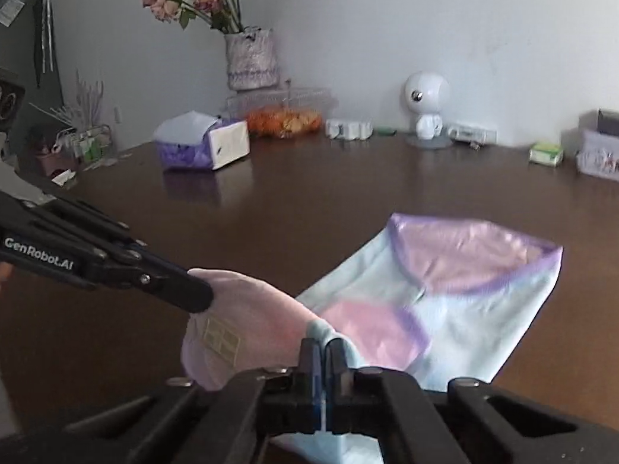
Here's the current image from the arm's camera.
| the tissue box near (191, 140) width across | 3.7 in. |
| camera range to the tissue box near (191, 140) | 27.6 in. |
